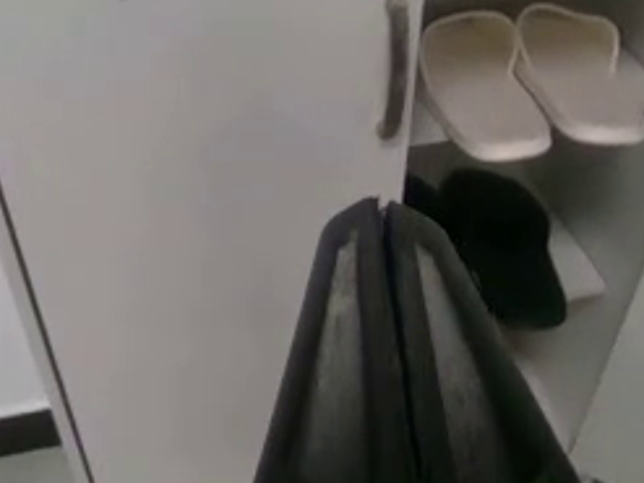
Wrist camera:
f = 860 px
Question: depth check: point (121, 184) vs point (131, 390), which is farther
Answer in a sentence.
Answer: Of point (121, 184) and point (131, 390), the one farther from the camera is point (131, 390).

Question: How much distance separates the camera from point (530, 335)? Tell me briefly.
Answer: Measured from the camera, point (530, 335) is 1102 mm away.

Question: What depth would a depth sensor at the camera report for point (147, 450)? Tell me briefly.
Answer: The photo places point (147, 450) at a depth of 759 mm.

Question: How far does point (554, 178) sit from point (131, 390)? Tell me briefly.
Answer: The distance separating point (131, 390) and point (554, 178) is roughly 546 mm.

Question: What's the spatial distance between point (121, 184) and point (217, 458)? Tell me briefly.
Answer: The 3D distance between point (121, 184) and point (217, 458) comes to 342 mm.

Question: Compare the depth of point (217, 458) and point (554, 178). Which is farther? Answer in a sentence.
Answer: Comparing point (217, 458) with point (554, 178), the object at greater depth is point (554, 178).

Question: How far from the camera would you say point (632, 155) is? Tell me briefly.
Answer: The camera sees point (632, 155) at a depth of 816 mm.

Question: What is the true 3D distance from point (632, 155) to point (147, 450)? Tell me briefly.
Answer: The distance from point (632, 155) to point (147, 450) is 529 mm.

